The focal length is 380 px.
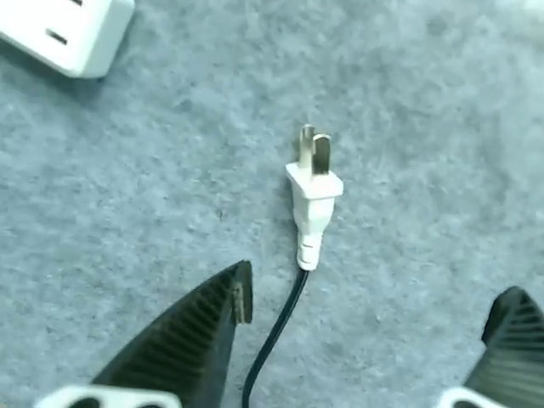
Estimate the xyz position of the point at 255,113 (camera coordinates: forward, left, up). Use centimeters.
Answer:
(13.4, 0.9, 3.2)

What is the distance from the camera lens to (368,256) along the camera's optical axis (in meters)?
0.153

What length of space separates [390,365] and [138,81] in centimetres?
15.5

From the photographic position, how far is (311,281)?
156mm

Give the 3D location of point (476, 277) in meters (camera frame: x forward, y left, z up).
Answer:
(0.157, -0.080, -0.030)

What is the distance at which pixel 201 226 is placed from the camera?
5.82 inches

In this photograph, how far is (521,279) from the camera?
0.158 m

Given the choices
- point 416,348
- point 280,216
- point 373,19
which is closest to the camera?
point 373,19

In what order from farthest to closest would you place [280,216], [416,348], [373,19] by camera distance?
[416,348] → [280,216] → [373,19]

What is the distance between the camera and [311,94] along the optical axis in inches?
5.19

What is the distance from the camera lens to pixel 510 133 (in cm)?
13.7

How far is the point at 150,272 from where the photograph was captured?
0.506 ft

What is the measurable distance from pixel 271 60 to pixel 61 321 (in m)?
0.136

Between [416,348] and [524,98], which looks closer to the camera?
[524,98]

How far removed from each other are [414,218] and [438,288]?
0.034 meters

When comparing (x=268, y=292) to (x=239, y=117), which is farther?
(x=268, y=292)

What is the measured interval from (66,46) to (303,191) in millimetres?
82

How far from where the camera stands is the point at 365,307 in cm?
16.1

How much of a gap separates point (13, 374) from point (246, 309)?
0.130 metres

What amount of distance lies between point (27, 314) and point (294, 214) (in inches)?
4.72

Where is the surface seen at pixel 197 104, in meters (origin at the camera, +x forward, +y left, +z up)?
(0.133, 0.029, 0.035)

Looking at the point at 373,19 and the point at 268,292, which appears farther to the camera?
the point at 268,292

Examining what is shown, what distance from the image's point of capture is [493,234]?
150 millimetres
